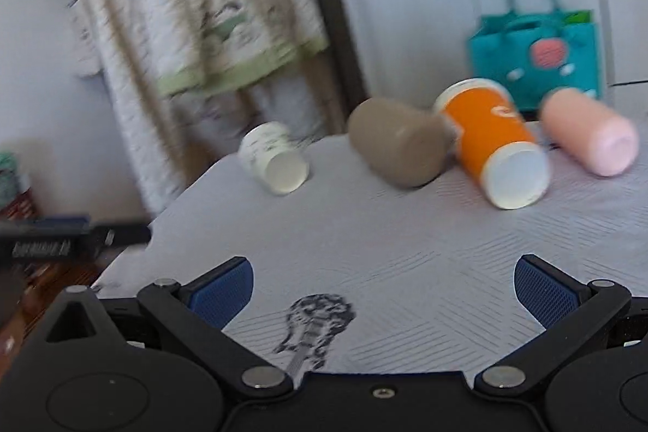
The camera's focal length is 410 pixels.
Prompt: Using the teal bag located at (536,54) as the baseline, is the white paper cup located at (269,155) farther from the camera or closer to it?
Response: closer

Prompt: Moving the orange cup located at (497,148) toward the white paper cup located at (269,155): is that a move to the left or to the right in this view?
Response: left

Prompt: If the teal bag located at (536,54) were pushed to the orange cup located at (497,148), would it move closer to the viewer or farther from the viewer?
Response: closer

